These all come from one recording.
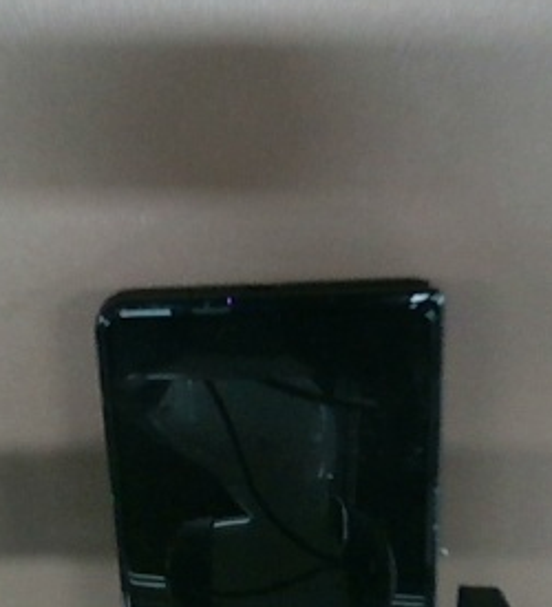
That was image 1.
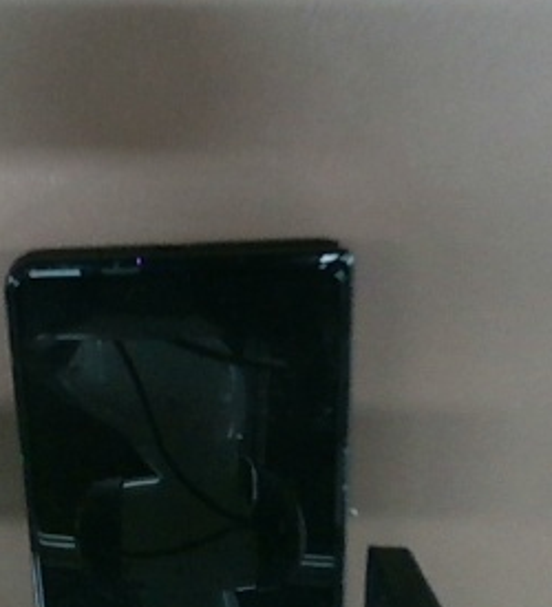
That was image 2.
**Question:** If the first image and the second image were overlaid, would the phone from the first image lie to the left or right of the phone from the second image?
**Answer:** right

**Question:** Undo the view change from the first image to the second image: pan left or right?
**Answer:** left

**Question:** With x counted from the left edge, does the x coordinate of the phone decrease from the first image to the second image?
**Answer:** yes

